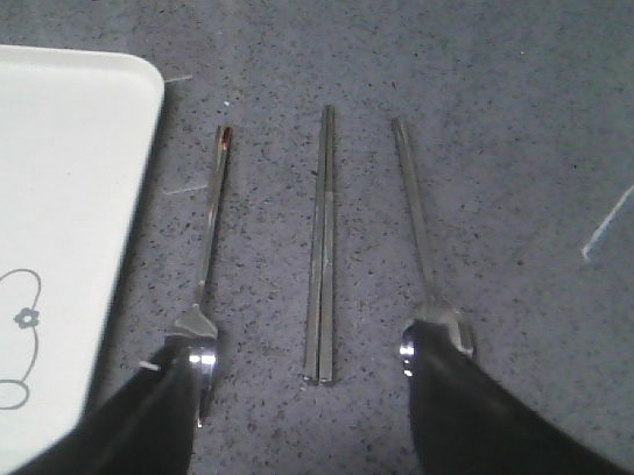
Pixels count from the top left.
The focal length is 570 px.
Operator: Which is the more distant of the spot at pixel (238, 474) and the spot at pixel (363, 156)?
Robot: spot at pixel (363, 156)
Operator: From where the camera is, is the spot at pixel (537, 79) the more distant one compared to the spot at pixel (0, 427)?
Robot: yes
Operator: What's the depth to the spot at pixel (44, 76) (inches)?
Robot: 14.5
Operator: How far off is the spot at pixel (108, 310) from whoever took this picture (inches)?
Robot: 10.6
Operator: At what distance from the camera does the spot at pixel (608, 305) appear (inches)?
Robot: 12.1
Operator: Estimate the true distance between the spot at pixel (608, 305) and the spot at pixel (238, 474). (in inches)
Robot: 8.1
